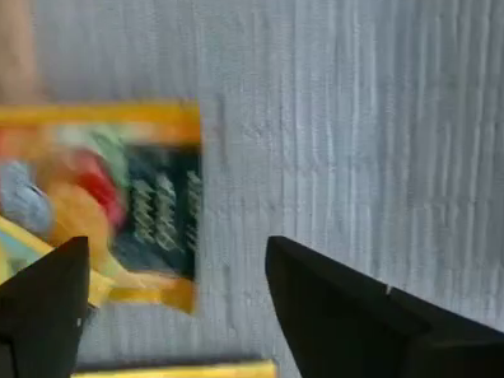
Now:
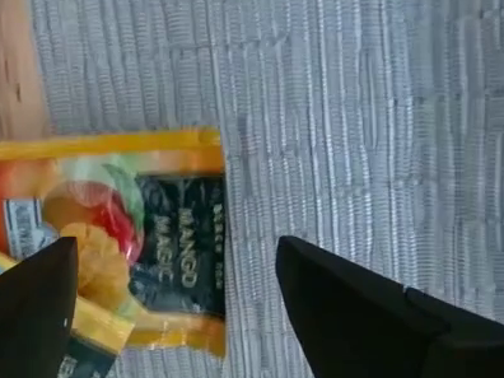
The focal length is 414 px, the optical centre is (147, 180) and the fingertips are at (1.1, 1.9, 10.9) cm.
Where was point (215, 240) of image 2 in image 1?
[191, 207]
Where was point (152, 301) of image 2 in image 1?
[131, 261]
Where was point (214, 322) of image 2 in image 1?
[186, 284]
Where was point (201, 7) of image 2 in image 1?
out of view
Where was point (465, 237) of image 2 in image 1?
[415, 218]
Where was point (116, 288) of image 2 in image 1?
[98, 247]
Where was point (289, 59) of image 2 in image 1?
[267, 45]
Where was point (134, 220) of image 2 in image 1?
[117, 186]
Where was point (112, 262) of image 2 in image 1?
[96, 223]
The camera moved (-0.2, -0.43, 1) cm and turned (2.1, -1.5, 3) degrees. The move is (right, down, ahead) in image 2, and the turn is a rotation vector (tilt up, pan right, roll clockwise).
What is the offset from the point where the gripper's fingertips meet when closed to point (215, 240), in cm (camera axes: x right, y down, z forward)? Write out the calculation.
Match in image 1: (191, 207)
Lens distortion: small
Without the rotation = (191, 207) rotated by (-2.1, 1.5, -3) degrees = (204, 220)
Parallax in y = 220 − 240 = -20 px
Pixels from centre = 220 − 180 = 40 px
Depth = (focal length × move down − pixels from centre × move ahead) / parallax = (414 × (-0.43) − 40 × 1) / (-20) = (-178.02 − 40) / (-20) = -218.02 / (-20) = 10.9 cm
Right of the camera = (x − centre x) × depth / focal length = (215 − 147) × 10.9 / 414 = 1.8 cm
Down from the camera = (y − centre y) × depth / focal length = (240 − 180) × 10.9 / 414 = 1.6 cm
Offset = (right, down, depth) − fingertips = (1.8, 1.6, 10.9) − (1.1, 1.9, 10.9) = (0.7, -0.3, 0.0) cm
Between the fingers? yes
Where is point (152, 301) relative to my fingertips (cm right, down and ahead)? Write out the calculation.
Match in image 1: (131, 261)
Lens distortion: small
Without the rotation = (131, 261) rotated by (-2.1, 1.5, -3) degrees = (146, 277)
Parallax in y = 277 − 301 = -24 px
Pixels from centre = 277 − 180 = 97 px
Depth = (focal length × move down − pixels from centre × move ahead) / parallax = (414 × (-0.43) − 97 × 1) / (-24) = (-178.02 − 97) / (-24) = -275.02 / (-24) = 11.5 cm
Right of the camera = (x − centre x) × depth / focal length = (152 − 147) × 11.5 / 414 = 0.1 cm
Down from the camera = (y − centre y) × depth / focal length = (301 − 180) × 11.5 / 414 = 3.4 cm
Offset = (right, down, depth) − fingertips = (0.1, 3.4, 11.5) − (1.1, 1.9, 10.9) = (-1.0, 1.5, 0.6) cm
Between the fingers? maybe
